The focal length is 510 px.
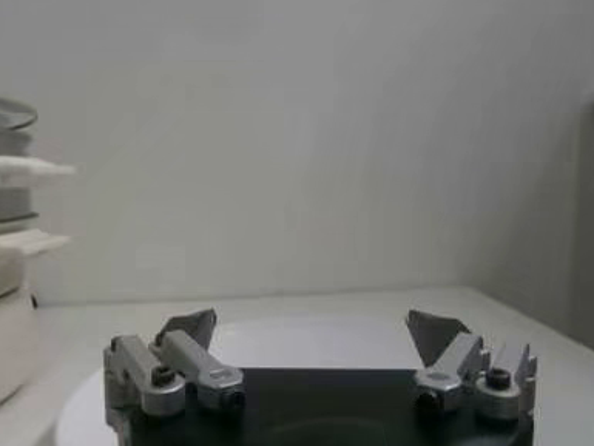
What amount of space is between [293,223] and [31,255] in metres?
0.421

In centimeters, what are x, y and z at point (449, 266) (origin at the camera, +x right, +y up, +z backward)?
(23.5, -6.6, -78.5)

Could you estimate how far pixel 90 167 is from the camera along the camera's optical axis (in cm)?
71.1

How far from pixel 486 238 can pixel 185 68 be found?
0.519 m

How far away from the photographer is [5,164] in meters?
0.363

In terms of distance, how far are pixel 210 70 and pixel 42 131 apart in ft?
0.830

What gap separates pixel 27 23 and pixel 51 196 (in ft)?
0.795

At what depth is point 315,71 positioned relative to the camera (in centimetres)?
72.5

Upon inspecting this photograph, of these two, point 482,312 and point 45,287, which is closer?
point 482,312

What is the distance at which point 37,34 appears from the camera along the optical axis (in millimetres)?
684

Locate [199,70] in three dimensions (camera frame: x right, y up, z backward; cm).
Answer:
(-13.9, 21.8, -70.9)

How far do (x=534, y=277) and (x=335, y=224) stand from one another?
33.1cm

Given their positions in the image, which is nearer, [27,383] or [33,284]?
[27,383]

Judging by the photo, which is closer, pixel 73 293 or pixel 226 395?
pixel 226 395

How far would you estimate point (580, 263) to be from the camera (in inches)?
31.92

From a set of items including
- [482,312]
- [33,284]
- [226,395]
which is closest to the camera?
[226,395]

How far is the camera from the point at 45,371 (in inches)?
19.05

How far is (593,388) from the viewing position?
416 millimetres

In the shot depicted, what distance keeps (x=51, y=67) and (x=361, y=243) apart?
1.678ft

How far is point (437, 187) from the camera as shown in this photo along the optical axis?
0.767 m

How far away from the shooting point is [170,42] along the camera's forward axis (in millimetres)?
701

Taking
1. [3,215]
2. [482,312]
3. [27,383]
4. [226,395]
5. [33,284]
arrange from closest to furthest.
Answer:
1. [226,395]
2. [3,215]
3. [27,383]
4. [482,312]
5. [33,284]

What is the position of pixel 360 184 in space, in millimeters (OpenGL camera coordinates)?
(94, 58, -754)
